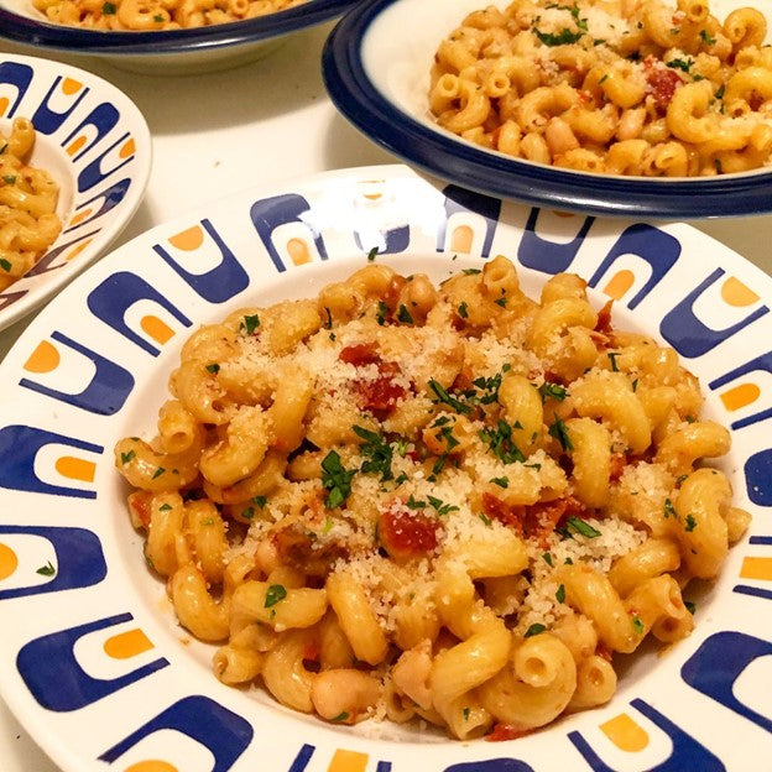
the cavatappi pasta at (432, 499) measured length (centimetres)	17.0
